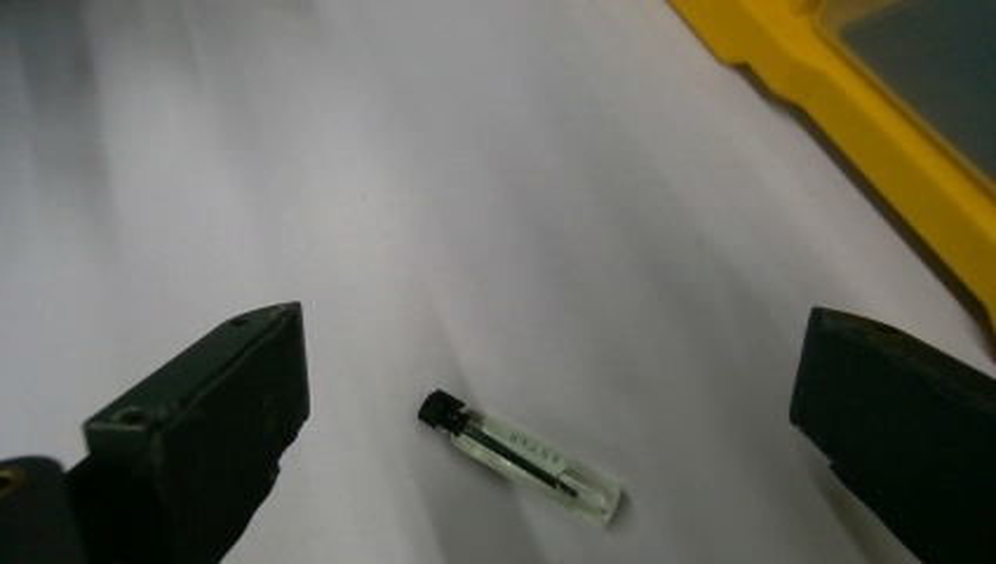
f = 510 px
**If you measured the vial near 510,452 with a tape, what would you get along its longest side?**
I'd put the vial near 510,452 at 0.052 m.

